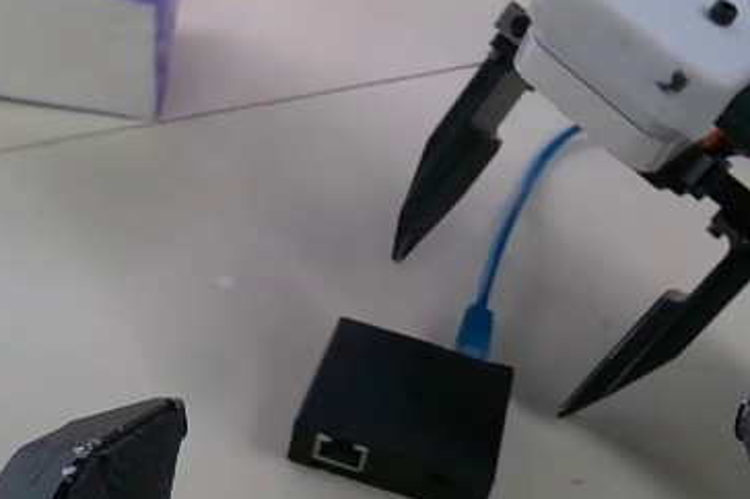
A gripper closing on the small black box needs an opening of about 55 millimetres.
